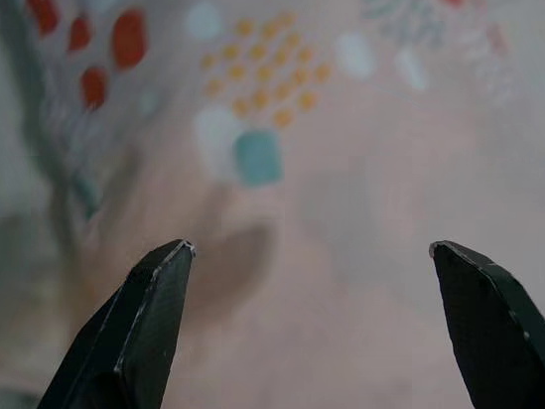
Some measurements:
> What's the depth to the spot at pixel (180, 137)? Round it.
18 cm
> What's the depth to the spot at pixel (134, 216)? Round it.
19 cm
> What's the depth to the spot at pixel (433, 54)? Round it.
23 cm
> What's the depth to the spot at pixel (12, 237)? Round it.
29 cm
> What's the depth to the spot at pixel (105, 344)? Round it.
7 cm
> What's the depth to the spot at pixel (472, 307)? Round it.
9 cm
